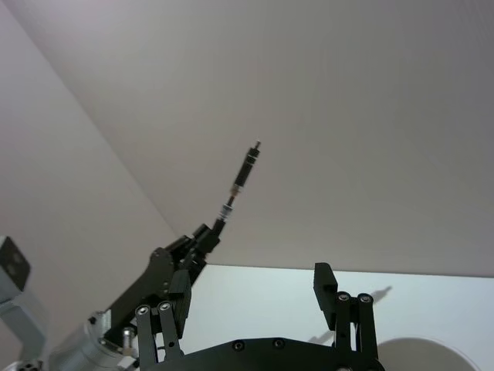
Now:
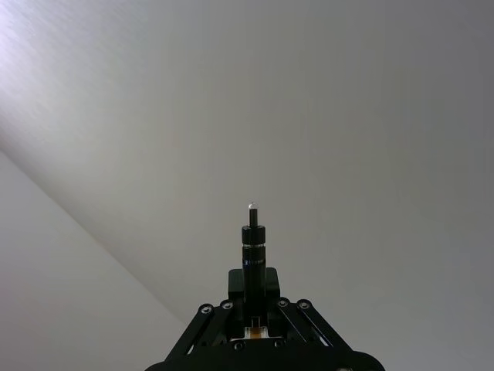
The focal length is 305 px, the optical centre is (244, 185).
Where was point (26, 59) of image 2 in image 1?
out of view
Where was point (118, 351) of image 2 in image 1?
[83, 197]
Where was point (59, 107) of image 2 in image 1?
out of view
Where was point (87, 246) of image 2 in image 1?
[67, 100]
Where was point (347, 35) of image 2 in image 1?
out of view
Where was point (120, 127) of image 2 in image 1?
out of view
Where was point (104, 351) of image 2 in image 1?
[70, 194]
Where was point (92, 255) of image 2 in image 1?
[71, 109]
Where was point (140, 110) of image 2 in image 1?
out of view
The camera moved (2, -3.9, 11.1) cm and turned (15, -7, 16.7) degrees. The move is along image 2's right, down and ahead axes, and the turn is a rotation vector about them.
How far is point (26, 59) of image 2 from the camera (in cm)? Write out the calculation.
In image 1: out of view, so can't triangulate
Estimated depth ≈ 55.6 cm
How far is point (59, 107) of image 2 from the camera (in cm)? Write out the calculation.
In image 1: out of view, so can't triangulate
Estimated depth ≈ 57.3 cm
